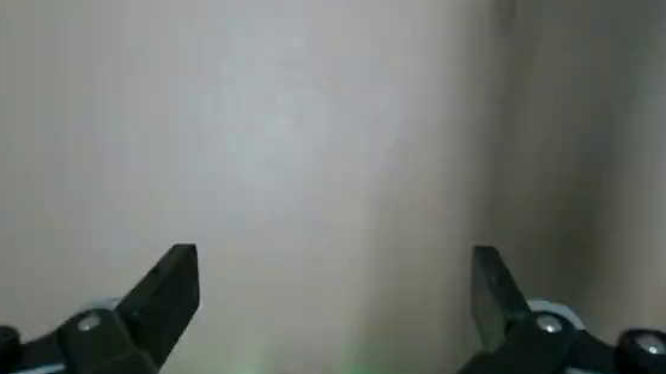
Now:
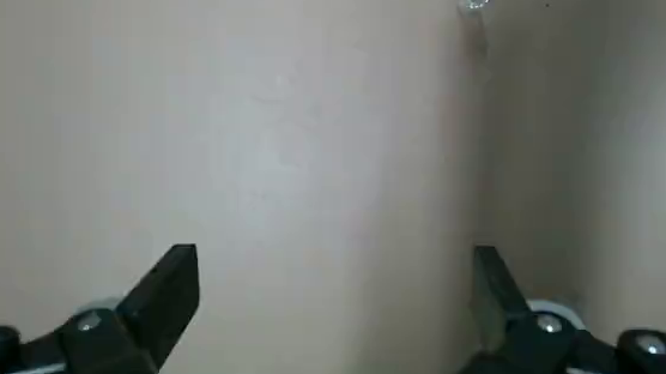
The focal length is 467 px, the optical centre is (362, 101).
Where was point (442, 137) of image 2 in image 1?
[464, 107]
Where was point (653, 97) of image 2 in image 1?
out of view
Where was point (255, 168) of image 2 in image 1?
[268, 137]
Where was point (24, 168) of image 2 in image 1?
[31, 133]
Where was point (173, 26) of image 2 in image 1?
out of view
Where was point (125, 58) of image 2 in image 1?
[131, 20]
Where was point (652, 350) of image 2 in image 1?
on the gripper
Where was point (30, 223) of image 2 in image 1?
[39, 189]
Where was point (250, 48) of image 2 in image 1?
[263, 11]
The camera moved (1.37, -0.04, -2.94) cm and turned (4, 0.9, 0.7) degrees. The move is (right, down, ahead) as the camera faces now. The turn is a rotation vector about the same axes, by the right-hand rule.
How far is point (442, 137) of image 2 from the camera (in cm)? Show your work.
Same point in image 1: (464, 107)
Lens distortion: small
With the camera's turn undone = (464, 107) rotated by (-4, -0.9, -0.7) degrees = (457, 138)
Parallax in x = 457 − 442 = 15 px
Pixels from centre = 457 − 362 = 95 px
Depth = (focal length × move right − pixels from centre × move ahead) / parallax = (467 × 1.37 − 95 × (-2.94)) / 15 = (639.79 − (-279.3)) / 15 = 919.09 / 15 = 61.3 cm
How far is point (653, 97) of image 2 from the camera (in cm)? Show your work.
Same point in image 1: out of view, so can't triangulate
Depth by eye ≈ 58.8 cm
